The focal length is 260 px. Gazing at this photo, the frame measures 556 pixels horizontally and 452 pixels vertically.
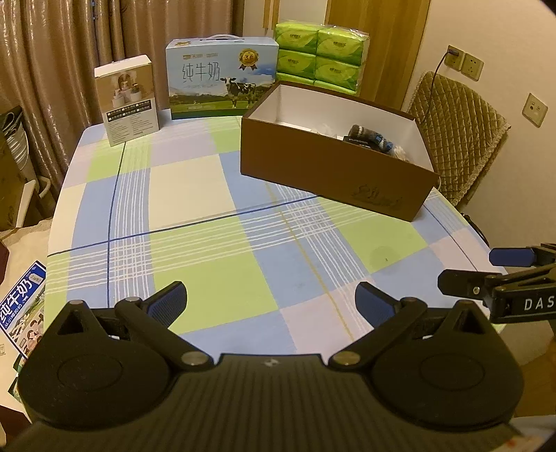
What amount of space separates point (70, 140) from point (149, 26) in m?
0.824

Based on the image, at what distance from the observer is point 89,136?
55.1cm

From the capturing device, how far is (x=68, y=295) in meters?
0.283

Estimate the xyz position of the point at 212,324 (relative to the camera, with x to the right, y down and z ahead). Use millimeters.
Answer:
(-73, 125, 294)

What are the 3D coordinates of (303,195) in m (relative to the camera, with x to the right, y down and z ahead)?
(0.057, -0.048, 0.465)

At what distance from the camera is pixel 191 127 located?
599 millimetres

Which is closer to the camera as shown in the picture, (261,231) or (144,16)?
(261,231)

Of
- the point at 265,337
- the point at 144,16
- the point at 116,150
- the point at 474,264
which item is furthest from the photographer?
the point at 144,16

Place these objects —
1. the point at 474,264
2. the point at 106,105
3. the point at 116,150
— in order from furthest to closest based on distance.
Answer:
the point at 116,150
the point at 106,105
the point at 474,264

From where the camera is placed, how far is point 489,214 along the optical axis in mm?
763

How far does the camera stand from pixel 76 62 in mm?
879

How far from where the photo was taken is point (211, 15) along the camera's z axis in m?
1.088

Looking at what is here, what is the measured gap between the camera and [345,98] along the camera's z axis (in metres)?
0.544

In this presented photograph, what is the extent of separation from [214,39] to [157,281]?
0.574m

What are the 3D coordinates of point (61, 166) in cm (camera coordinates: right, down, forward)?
(-134.9, -35.5, 122.6)

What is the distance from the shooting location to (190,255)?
360mm

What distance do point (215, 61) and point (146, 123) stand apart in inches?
8.82

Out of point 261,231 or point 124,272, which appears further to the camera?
point 261,231

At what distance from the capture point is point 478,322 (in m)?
0.064

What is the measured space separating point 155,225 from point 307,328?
278mm

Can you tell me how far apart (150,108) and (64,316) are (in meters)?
0.590

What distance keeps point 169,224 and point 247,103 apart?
408 millimetres
